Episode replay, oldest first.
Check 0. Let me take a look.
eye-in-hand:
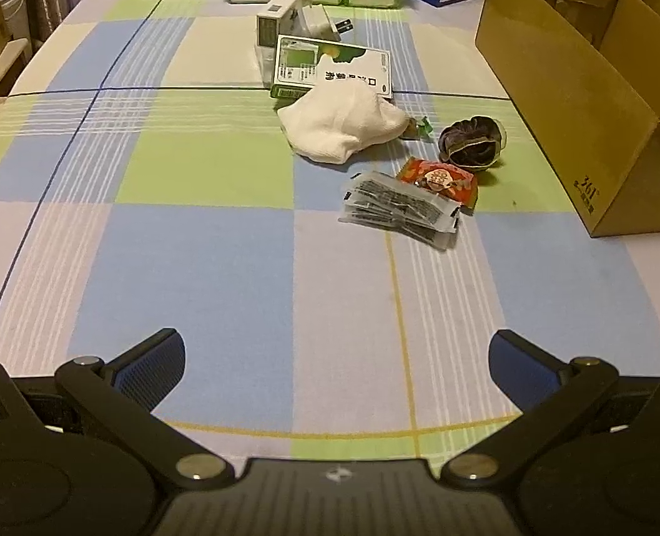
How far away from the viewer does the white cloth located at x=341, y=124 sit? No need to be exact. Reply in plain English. The white cloth located at x=341, y=124 sits about 376 mm away.
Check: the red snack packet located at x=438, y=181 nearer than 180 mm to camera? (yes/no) No
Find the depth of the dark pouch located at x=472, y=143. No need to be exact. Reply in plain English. Close to 367 mm.
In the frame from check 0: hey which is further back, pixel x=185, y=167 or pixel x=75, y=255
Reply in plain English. Pixel x=185, y=167 lies farther out.
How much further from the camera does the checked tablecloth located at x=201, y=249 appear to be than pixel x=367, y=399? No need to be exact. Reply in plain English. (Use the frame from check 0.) Around 57 mm, I think.
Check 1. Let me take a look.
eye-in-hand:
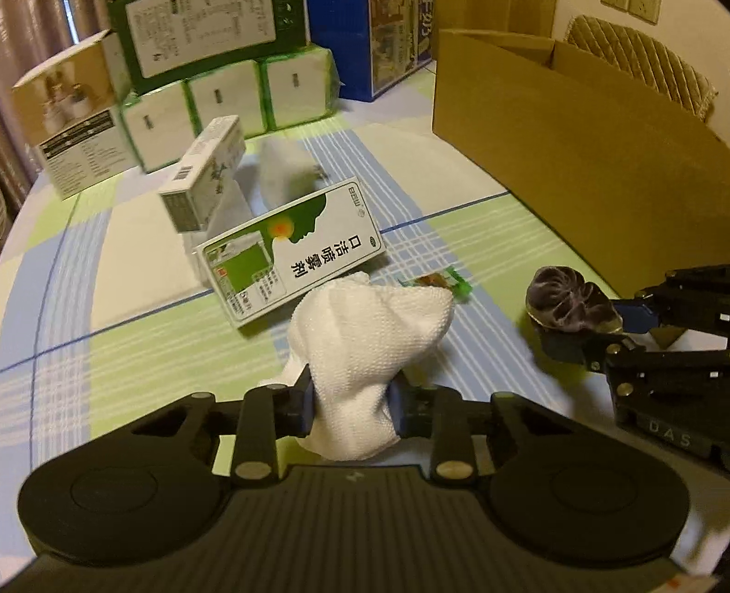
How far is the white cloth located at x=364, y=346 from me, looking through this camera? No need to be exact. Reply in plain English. Roughly 124 mm from the viewpoint.
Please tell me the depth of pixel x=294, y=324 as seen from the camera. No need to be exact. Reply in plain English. Depth: 142 mm.
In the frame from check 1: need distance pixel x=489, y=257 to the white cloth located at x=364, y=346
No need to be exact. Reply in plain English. They're about 169 mm apart.
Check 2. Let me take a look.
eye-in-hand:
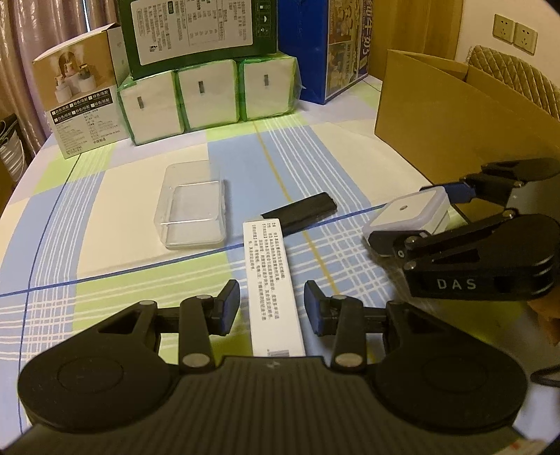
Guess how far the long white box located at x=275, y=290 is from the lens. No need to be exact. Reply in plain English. Close to 143 mm.
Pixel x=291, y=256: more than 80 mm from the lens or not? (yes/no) Yes
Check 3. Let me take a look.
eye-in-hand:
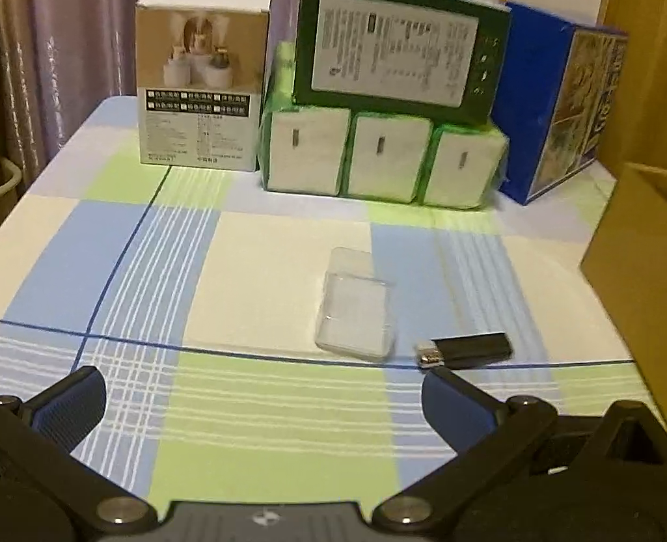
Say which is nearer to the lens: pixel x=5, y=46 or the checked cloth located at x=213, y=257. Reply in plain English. I'd say the checked cloth located at x=213, y=257.
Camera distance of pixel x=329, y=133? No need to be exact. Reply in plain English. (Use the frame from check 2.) Estimated at 341 mm.
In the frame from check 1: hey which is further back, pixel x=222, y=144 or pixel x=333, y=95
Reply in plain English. Pixel x=333, y=95 is farther.
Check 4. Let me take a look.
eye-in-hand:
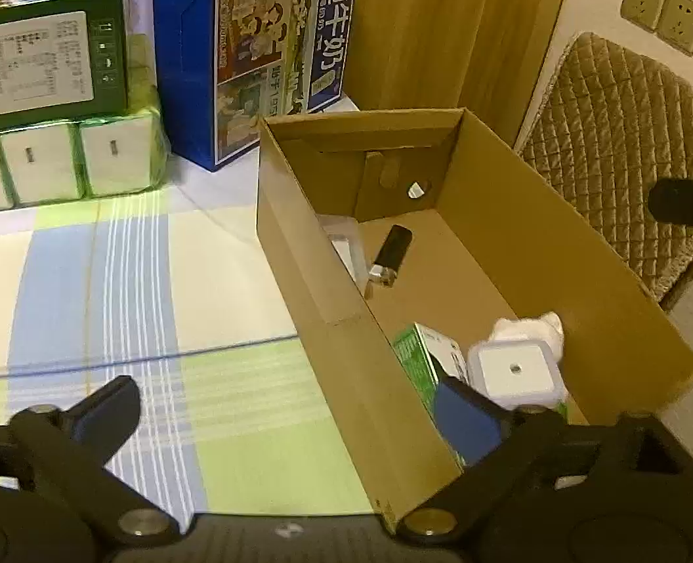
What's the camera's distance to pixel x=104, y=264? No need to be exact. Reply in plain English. That's 415 mm.
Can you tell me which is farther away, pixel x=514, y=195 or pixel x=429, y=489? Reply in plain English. Pixel x=514, y=195, it's more distant.
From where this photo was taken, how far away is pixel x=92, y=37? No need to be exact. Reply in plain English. The depth is 357 mm.
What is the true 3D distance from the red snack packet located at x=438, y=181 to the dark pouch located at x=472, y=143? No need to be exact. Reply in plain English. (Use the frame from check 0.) Best guess: 46 mm.
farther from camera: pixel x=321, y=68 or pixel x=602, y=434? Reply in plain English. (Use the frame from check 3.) Pixel x=321, y=68, by depth.
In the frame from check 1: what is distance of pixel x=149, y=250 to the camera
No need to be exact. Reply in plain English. Its depth is about 259 mm.
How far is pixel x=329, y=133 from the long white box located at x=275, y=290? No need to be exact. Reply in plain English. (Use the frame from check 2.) roughly 266 mm
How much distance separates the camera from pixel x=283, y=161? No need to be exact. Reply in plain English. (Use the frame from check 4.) I'd estimate 347 mm.
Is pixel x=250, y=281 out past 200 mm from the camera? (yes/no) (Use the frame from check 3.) Yes
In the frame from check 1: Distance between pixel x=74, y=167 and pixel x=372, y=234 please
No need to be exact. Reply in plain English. Straight line: 396 mm.
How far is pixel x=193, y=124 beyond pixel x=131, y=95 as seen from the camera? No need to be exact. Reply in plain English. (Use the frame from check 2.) My estimate is 67 mm.
